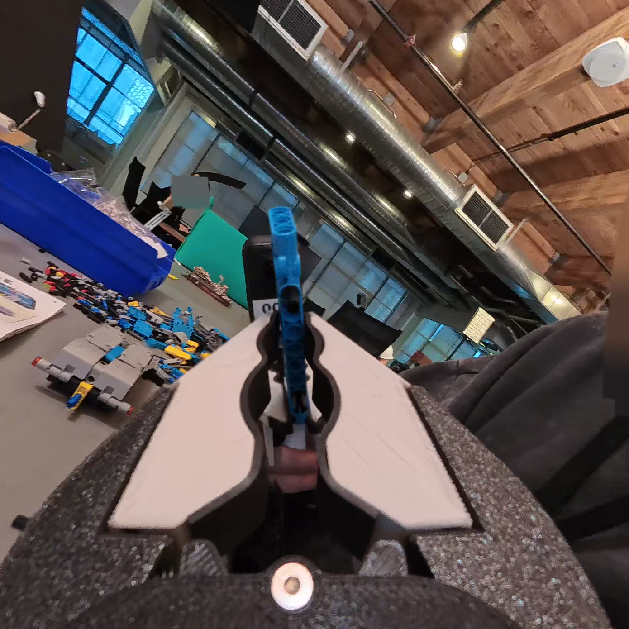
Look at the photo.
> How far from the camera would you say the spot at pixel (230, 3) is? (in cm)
88 centimetres.
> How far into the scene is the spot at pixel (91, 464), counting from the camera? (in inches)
3 inches.
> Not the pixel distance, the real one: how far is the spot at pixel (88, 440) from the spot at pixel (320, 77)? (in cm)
404 centimetres.
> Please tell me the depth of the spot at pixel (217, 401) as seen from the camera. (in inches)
3 inches.
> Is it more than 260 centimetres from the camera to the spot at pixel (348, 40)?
Yes.
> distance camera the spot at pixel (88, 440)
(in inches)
10 inches.
